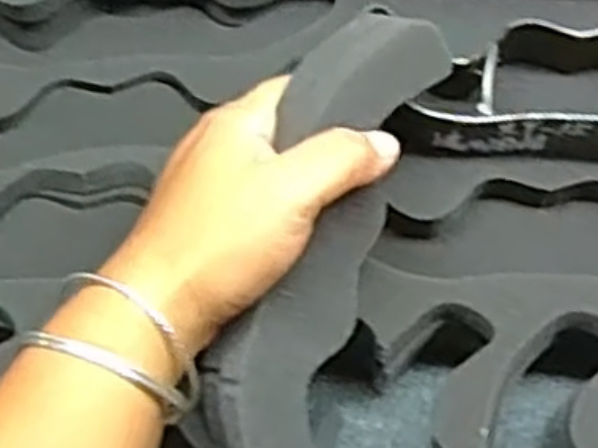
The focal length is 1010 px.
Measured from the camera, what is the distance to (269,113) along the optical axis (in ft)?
1.281

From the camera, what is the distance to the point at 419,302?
0.421 meters

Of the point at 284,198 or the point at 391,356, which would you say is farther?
the point at 391,356

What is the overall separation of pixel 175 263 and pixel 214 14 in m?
0.195

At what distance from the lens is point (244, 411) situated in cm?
37.3

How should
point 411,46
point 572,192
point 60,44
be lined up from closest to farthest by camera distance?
point 411,46 → point 572,192 → point 60,44

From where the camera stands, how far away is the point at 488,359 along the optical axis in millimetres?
403

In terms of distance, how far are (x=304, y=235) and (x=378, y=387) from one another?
12.6 cm

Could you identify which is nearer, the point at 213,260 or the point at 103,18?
the point at 213,260

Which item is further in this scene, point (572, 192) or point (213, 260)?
point (572, 192)

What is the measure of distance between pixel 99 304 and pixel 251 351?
60 millimetres

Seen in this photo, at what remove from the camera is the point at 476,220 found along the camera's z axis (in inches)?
17.89

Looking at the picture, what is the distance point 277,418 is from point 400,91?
0.137 m

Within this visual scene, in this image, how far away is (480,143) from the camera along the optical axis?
436 mm

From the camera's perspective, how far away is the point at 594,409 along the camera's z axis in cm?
39.4

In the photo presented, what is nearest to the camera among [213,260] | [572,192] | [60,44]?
[213,260]

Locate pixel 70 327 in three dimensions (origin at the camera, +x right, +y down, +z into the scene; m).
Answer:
(-0.080, 0.037, 0.355)

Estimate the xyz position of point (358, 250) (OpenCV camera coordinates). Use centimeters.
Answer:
(2.4, 1.1, 40.4)

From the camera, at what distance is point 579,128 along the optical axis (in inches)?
16.57

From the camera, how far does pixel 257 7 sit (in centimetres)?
50.1

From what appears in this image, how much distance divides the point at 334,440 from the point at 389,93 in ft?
0.530

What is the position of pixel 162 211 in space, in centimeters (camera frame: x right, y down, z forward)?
(-5.0, -0.5, 37.2)

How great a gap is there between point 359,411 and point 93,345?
6.05 inches
